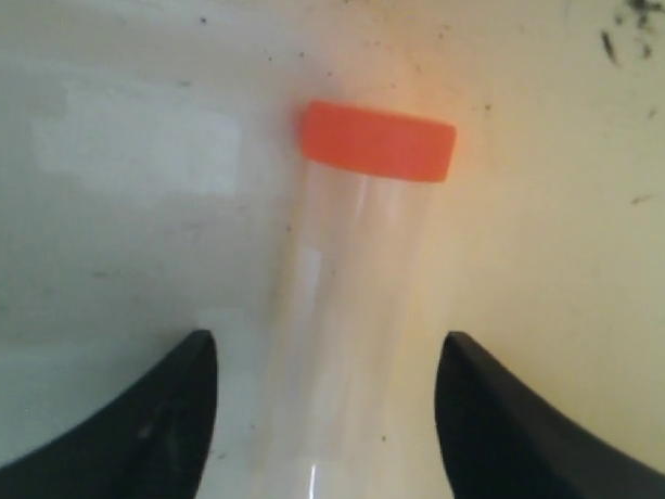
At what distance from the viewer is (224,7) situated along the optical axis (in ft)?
0.371

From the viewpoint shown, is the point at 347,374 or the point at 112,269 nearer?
the point at 112,269

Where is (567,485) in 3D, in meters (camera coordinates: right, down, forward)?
(0.030, 0.030, 0.071)

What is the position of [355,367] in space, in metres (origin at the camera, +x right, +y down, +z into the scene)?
(0.006, 0.033, 0.153)

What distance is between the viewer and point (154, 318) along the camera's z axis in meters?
0.123

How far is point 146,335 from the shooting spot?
123 millimetres

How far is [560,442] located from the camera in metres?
0.077

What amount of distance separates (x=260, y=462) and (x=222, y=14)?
0.114 meters

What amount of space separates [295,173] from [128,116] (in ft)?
0.131

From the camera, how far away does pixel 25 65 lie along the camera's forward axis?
98 millimetres

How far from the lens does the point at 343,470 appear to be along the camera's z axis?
0.162 metres

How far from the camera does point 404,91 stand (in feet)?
0.429

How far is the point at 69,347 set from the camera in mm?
115

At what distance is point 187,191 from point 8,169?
0.034m

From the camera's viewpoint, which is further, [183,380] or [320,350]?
[320,350]

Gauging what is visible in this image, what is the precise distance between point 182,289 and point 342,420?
64mm

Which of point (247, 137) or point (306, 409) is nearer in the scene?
point (247, 137)
